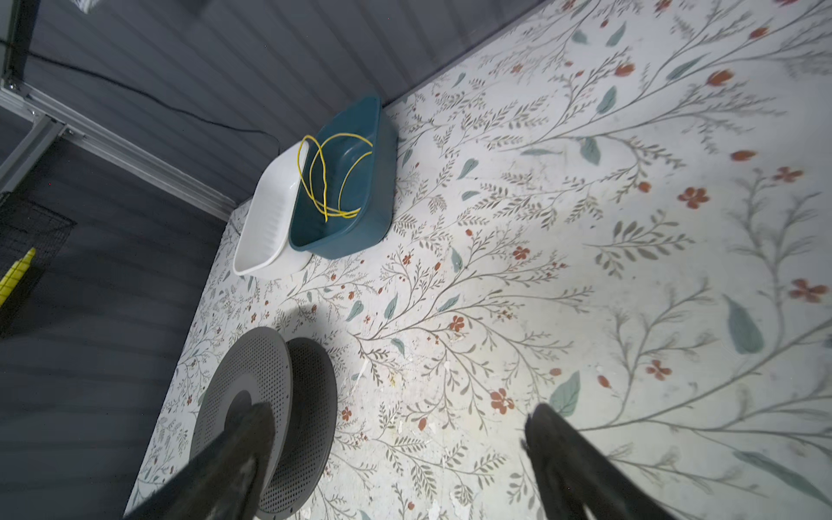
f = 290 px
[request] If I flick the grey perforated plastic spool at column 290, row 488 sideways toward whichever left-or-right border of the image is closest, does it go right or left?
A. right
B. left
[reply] B.
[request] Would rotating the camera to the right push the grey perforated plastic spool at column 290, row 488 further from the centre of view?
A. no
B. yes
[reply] B.
